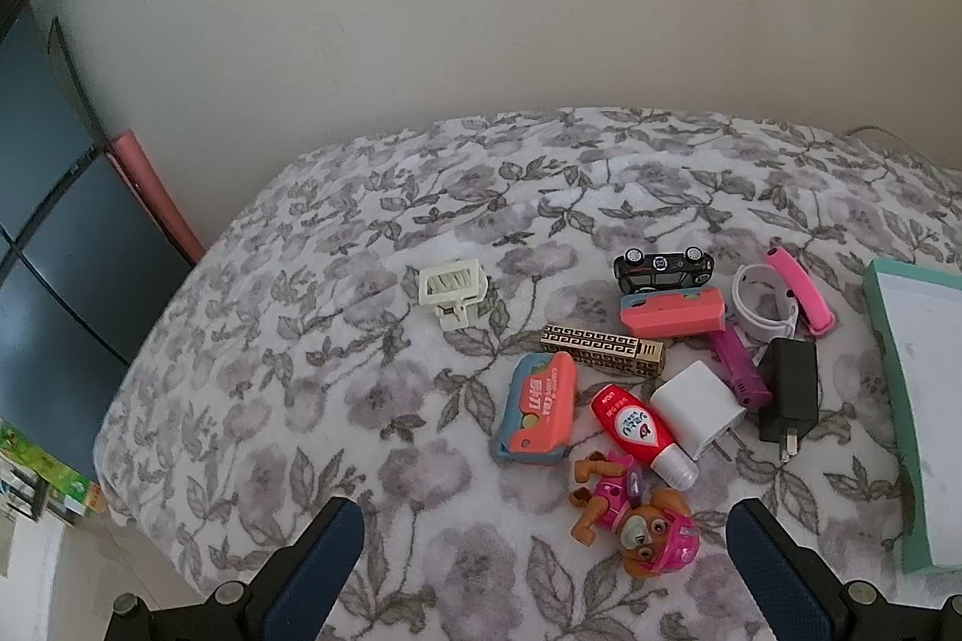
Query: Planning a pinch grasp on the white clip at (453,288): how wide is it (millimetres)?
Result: approx. 54 mm
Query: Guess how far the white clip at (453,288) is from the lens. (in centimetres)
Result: approx. 33.4 cm
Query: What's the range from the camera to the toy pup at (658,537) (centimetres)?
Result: approx. 19.3 cm
